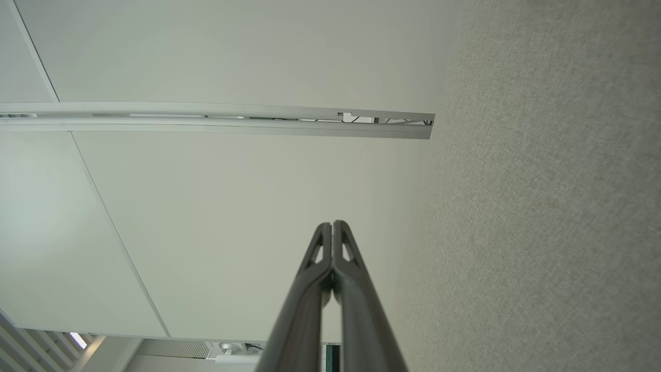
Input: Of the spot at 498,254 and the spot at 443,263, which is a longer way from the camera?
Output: The spot at 443,263.
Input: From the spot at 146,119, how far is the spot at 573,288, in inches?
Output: 36in.
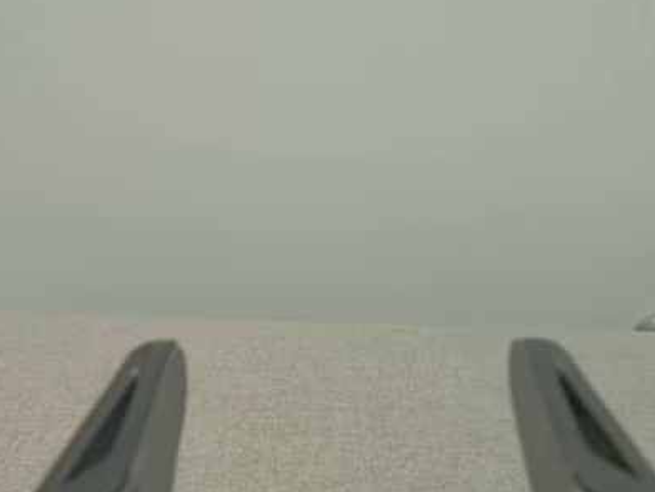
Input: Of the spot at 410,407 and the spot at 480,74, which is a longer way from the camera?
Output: The spot at 480,74.
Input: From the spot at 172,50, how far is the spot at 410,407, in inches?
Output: 17in.
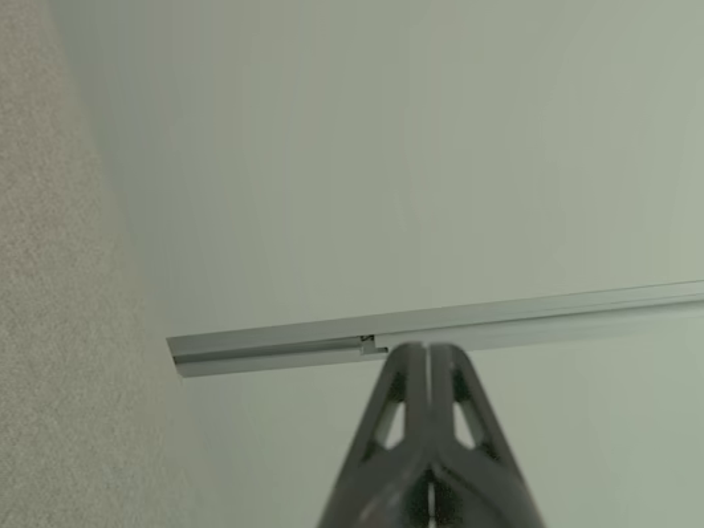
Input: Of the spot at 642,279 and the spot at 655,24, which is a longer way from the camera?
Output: The spot at 642,279.
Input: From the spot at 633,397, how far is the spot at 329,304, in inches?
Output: 17in.
